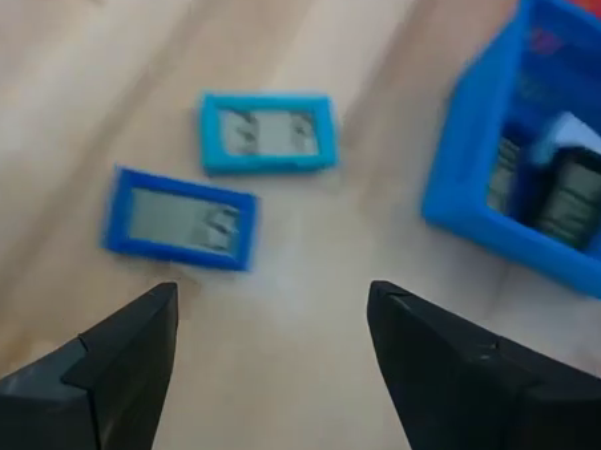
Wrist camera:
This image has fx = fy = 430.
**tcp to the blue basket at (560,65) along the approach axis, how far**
The blue basket is 0.137 m ahead.

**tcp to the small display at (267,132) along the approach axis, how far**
The small display at (267,132) is 0.106 m ahead.

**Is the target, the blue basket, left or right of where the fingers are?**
Right for the blue basket.

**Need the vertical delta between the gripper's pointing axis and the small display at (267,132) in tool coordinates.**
You need 0.027 m up.

